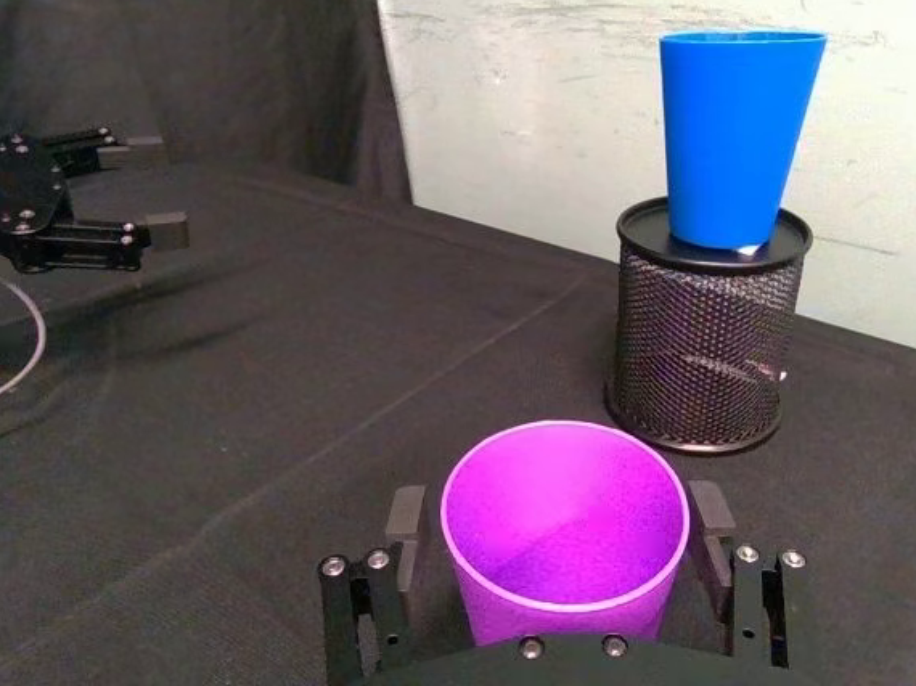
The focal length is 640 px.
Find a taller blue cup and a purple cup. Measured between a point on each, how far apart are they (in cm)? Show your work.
Taller blue cup: at (738, 87), depth ≈ 23.1 cm
Purple cup: at (566, 516), depth ≈ 20.1 cm
Difference across the image ≈ 16.1 cm
Depth difference = 23.1 - 20.1 = 3.0 cm
Total distance = √(difference across the image² + depth difference²) = √(16.1² + 3.0²) = 16.4 cm
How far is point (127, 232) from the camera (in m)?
0.32
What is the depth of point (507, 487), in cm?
19.1
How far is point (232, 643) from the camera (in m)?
0.22
